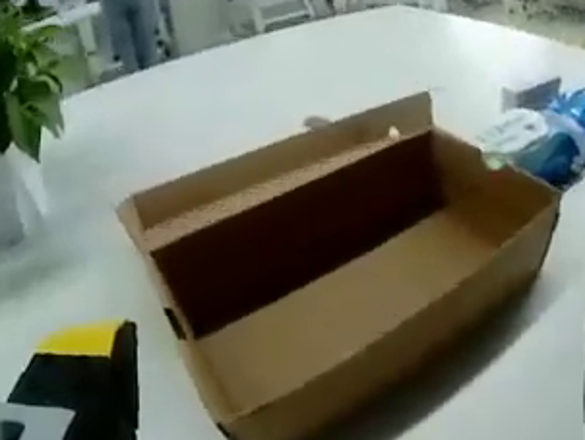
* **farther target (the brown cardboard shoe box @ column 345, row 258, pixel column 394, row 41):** pixel column 394, row 41
